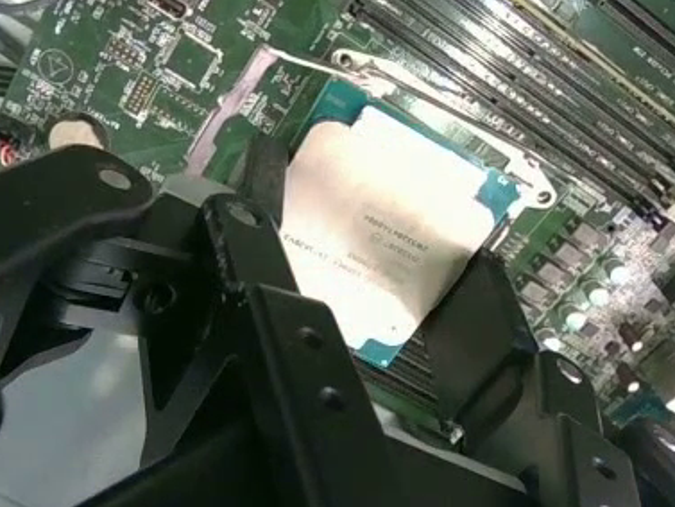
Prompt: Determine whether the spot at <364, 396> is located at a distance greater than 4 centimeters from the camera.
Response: yes

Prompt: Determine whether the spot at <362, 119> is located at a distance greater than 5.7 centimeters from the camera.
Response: yes

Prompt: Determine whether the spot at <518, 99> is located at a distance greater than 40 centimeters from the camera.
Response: no

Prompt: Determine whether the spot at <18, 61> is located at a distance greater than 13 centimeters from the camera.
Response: yes

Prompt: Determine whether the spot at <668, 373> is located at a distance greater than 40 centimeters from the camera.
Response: no

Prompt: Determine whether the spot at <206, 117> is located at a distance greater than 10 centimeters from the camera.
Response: yes

